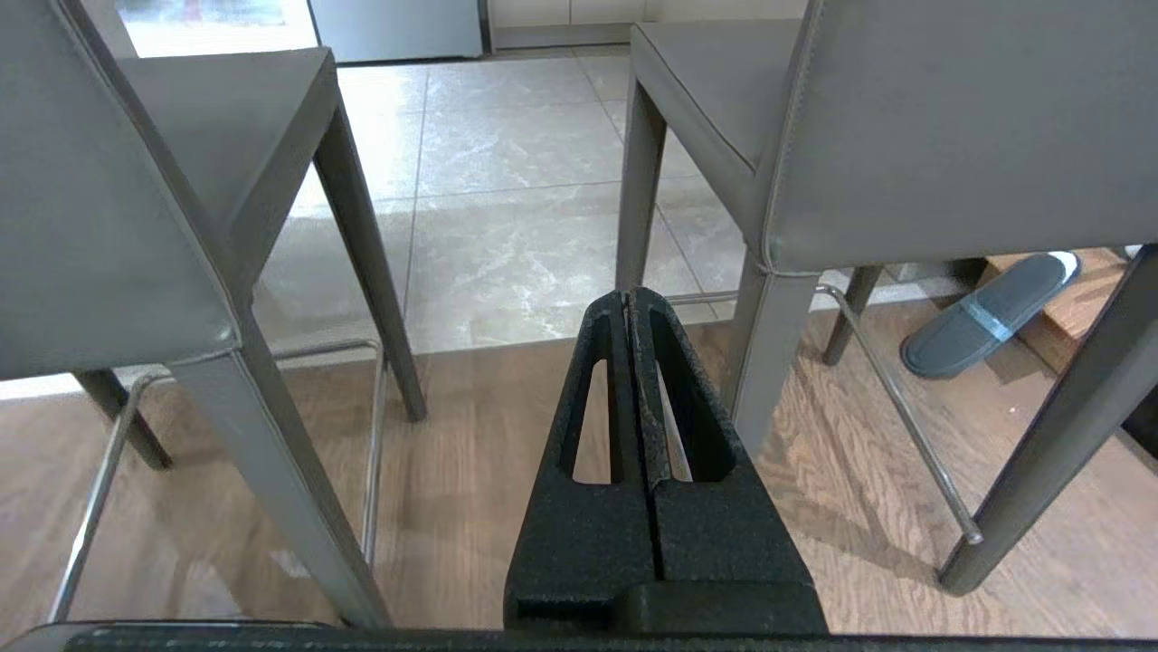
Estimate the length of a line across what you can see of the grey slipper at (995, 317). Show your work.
True size ≈ 9.5 cm
Opposite edges: (977, 290), (1009, 338)
Apparent size = √((1009 - 977)² + (338 - 290)²) = 58 px
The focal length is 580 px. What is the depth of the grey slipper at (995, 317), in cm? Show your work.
Depth = focal length · true size / apparent size = 580 · 9.5 / 58 = 95.0 cm
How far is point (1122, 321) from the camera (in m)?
0.466
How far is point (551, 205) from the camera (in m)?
1.427
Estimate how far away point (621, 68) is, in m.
2.201
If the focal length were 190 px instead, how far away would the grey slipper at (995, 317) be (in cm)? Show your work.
Depth = focal length · true size / apparent size = 190 · 9.5 / 58 = 31.1 cm
